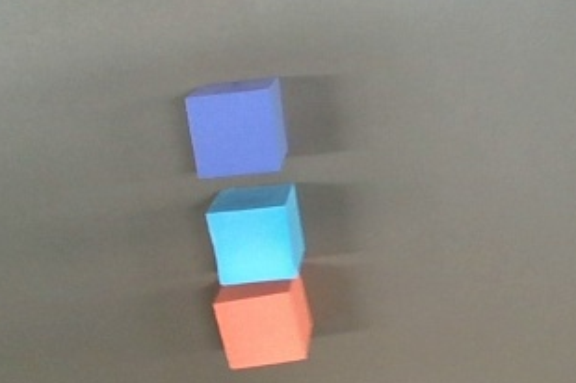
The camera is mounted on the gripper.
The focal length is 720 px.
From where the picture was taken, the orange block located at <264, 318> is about 56.3 cm away.
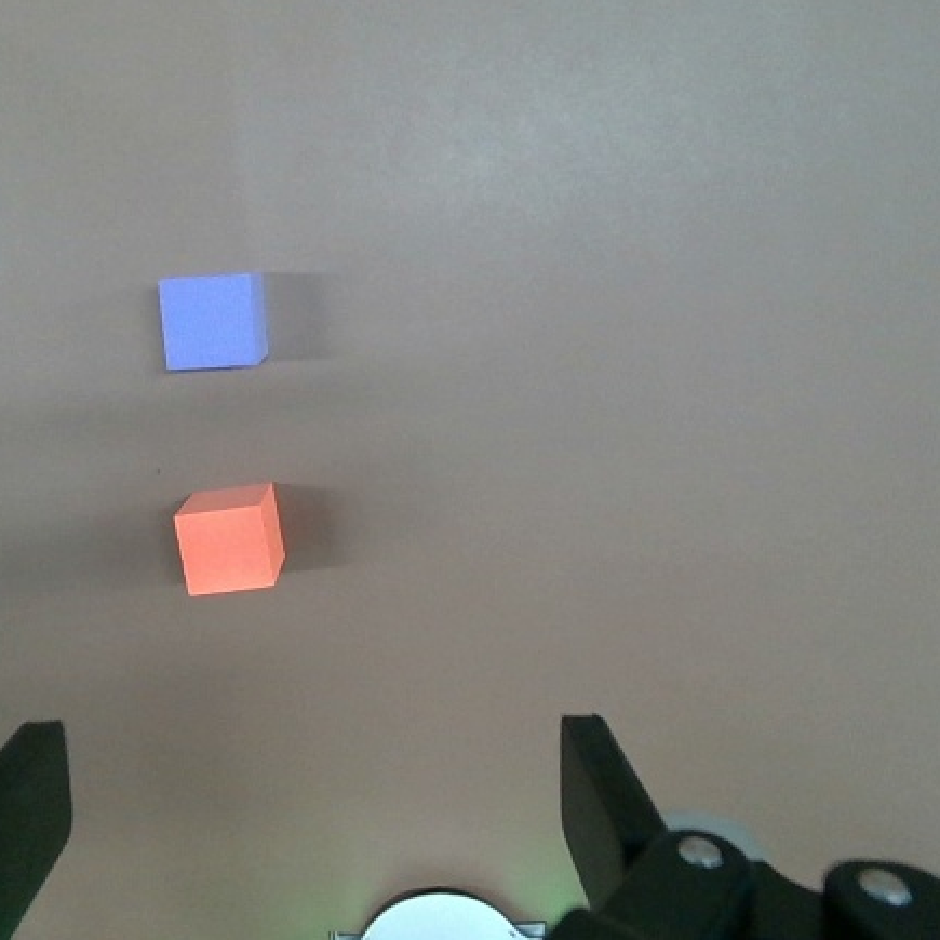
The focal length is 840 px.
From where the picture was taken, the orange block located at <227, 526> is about 57.6 cm away.
